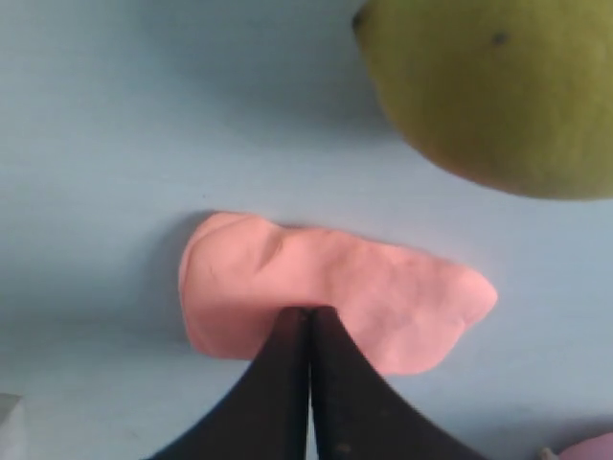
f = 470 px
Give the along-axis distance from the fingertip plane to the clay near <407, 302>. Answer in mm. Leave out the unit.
5
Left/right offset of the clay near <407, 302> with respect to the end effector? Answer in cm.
right by 2.5
